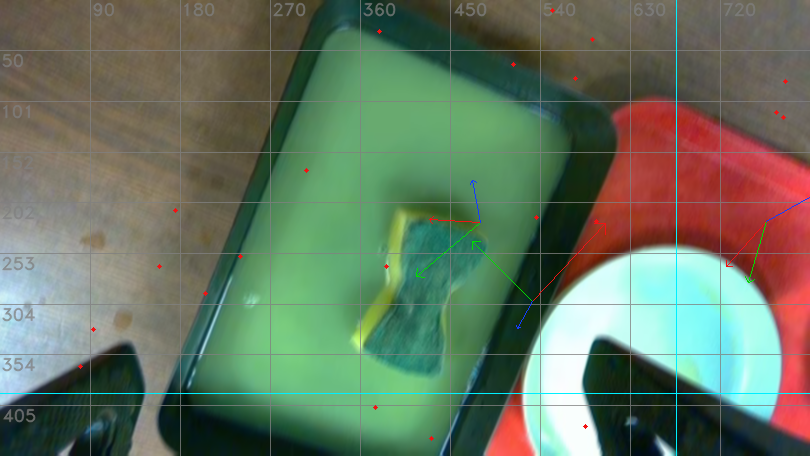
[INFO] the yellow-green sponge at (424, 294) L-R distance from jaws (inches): right by 1.4
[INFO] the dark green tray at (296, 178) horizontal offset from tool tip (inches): left by 1.7
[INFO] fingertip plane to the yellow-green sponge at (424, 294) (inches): 5.8
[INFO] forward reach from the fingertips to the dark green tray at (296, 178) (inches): 7.3
